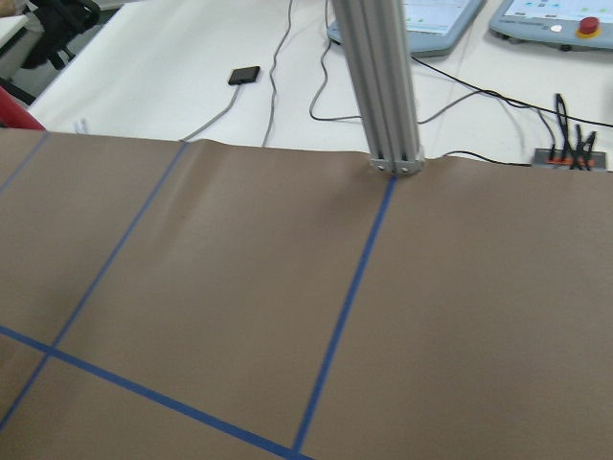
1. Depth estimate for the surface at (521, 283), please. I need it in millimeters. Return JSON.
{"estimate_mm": 471}
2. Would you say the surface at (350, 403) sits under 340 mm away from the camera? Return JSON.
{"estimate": false}
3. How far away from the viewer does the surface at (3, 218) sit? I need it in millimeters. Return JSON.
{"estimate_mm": 562}
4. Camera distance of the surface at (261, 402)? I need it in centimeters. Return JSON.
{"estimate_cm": 44.6}
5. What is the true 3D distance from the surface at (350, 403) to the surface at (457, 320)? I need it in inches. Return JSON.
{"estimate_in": 5.5}
